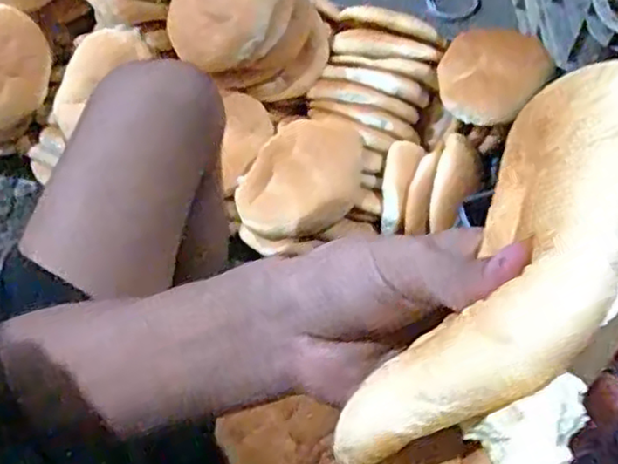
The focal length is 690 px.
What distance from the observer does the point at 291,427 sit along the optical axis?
0.490 metres

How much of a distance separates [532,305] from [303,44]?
0.854 m

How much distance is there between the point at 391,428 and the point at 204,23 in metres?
0.812

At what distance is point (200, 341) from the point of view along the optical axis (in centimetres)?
28.6

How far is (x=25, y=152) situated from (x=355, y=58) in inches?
19.60

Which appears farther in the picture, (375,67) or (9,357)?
(375,67)

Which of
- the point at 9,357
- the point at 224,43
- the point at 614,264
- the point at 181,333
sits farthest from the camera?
the point at 224,43

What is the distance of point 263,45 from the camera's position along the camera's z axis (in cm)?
90.5

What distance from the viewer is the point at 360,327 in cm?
23.6

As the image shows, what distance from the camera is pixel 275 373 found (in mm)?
266

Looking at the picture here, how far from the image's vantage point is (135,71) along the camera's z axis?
1.754 ft

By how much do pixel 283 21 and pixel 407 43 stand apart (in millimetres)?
207

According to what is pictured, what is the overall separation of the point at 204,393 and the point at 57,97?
32.43 inches

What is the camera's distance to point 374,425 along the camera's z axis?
0.187 meters

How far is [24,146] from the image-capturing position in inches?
38.96

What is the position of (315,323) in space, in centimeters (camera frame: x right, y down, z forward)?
(0.2, 3.2, 24.6)

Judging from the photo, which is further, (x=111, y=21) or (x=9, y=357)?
(x=111, y=21)

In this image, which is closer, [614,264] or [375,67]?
[614,264]

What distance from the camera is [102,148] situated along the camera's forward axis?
51.7 centimetres

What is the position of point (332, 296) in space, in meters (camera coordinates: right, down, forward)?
(0.008, 0.022, 0.241)

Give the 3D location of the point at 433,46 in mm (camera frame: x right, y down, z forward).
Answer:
(183, -272, 997)

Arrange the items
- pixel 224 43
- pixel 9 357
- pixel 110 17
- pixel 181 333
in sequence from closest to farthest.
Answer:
pixel 181 333
pixel 9 357
pixel 224 43
pixel 110 17

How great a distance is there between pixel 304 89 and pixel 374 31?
0.473 feet
